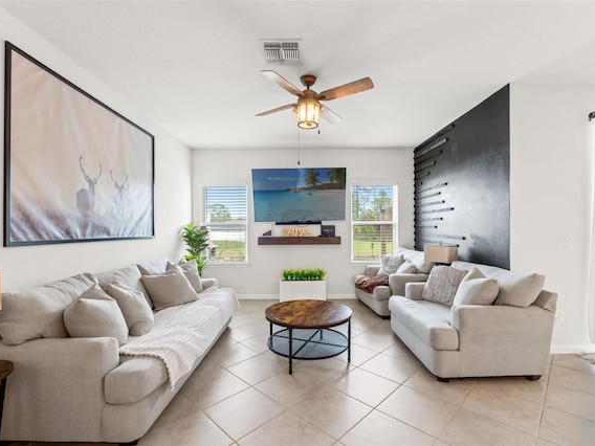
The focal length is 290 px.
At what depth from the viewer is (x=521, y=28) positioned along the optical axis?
6.93 feet

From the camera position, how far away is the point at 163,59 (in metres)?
2.53

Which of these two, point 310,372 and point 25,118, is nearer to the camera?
point 25,118

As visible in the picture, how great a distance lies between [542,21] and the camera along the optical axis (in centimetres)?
203

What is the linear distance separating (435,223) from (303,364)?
3062mm

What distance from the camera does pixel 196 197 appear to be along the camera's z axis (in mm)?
5520

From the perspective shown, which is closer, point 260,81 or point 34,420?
point 34,420

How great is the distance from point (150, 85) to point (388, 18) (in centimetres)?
233

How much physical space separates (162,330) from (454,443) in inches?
88.2

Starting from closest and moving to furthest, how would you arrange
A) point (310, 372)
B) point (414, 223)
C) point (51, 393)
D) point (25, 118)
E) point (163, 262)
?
point (51, 393), point (25, 118), point (310, 372), point (163, 262), point (414, 223)

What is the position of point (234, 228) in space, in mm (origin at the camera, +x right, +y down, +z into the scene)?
(-1184, 107, 5580)

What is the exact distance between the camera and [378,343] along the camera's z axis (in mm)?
3327

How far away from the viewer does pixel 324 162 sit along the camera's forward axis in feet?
17.8

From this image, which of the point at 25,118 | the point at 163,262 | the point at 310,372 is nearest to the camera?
the point at 25,118

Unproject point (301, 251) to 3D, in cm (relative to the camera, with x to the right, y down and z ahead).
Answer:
(8, 53, 545)

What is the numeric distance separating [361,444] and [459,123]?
3.85 metres

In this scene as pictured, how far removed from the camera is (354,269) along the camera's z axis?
213 inches

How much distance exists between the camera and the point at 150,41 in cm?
229

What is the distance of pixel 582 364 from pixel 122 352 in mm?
4005

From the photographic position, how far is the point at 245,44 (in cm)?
231

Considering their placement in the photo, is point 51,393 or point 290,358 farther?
point 290,358

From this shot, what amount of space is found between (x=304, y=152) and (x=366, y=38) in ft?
10.6

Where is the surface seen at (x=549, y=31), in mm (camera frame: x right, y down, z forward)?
(1878, -1423, 2144)
